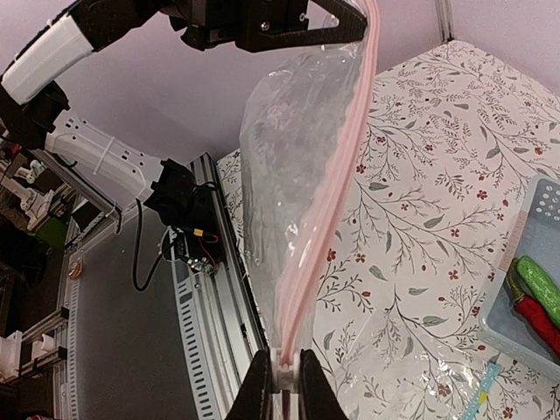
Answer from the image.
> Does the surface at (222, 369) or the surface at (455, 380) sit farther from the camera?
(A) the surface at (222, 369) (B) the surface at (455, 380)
A
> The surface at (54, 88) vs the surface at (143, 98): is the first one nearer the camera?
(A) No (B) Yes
B
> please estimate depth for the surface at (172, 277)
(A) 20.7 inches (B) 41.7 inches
A
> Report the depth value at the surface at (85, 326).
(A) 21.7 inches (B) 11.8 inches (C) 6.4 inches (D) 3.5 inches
A
